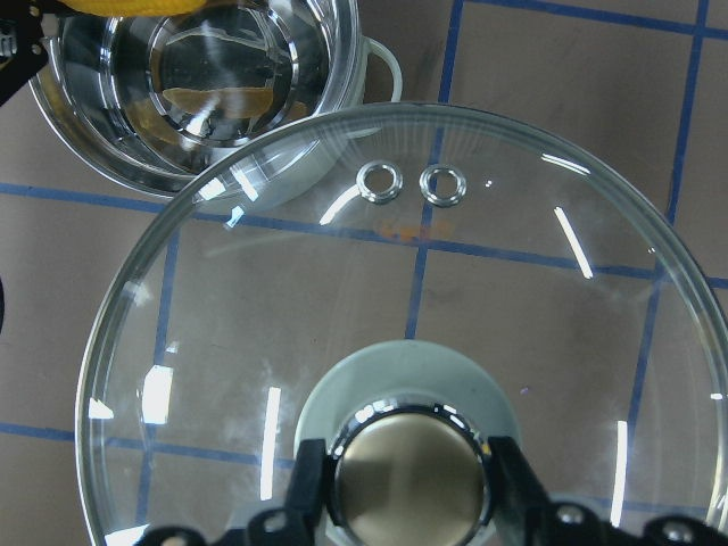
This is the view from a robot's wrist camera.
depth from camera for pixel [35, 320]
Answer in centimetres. Somewhere near 51.4 centimetres.
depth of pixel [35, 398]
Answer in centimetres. 52.0 centimetres.
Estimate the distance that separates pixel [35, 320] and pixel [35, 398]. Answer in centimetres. approx 7.9 centimetres
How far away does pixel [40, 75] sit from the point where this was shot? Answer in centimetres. It's roughly 37.1 centimetres from the lens.
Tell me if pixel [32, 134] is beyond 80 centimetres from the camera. no
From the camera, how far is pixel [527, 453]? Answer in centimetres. Somewhere near 46.2 centimetres.
